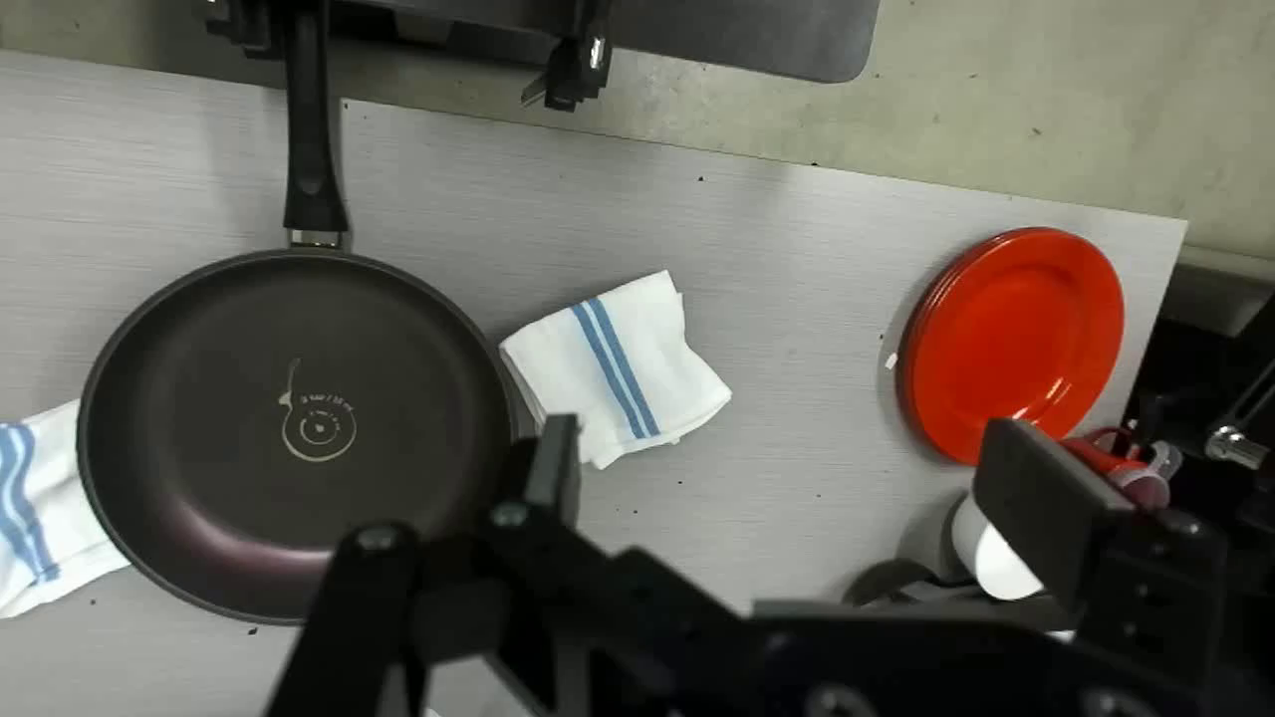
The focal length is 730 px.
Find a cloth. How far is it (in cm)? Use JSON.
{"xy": [604, 364], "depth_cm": 65.4}
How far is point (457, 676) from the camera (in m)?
0.720
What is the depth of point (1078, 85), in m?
1.630
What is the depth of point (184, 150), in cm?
53.1
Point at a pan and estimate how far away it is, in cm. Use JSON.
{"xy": [299, 414], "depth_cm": 60.6}
